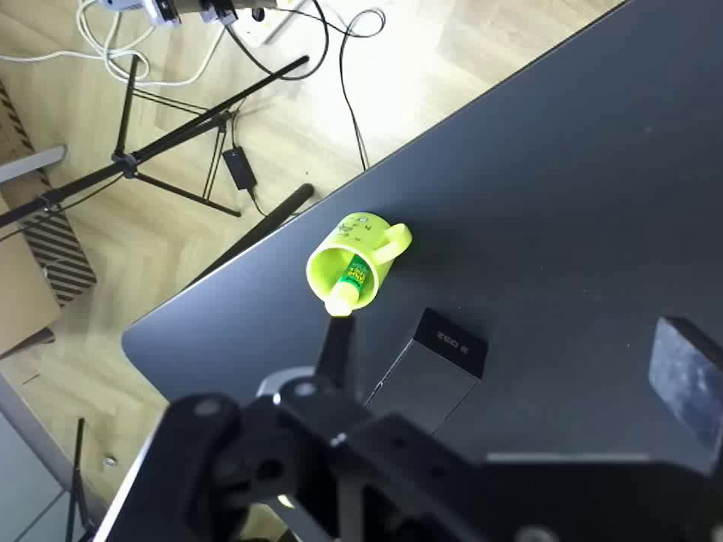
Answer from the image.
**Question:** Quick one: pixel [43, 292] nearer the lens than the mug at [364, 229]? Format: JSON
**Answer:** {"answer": false}

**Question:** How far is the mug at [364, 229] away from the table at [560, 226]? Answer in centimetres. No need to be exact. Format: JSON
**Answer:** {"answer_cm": 23}

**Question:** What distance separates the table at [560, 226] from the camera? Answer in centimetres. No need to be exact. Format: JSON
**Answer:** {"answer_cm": 62}

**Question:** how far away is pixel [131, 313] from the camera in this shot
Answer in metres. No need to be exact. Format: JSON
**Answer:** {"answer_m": 2.07}

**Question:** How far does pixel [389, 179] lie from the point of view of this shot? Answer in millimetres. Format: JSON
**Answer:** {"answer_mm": 661}

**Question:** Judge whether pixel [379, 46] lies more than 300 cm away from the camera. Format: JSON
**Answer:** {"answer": false}

